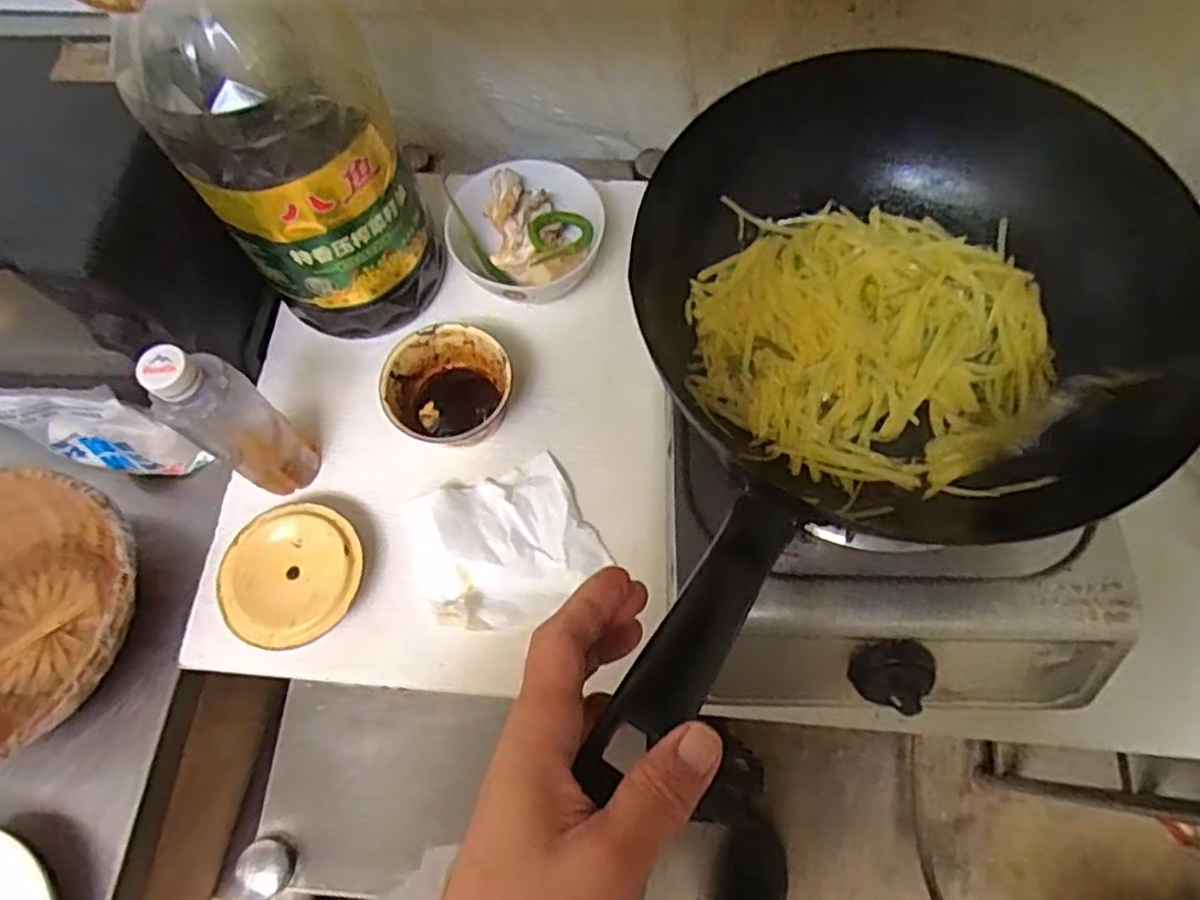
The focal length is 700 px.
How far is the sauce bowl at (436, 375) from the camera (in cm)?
60.9
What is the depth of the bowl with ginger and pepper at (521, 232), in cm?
65.4
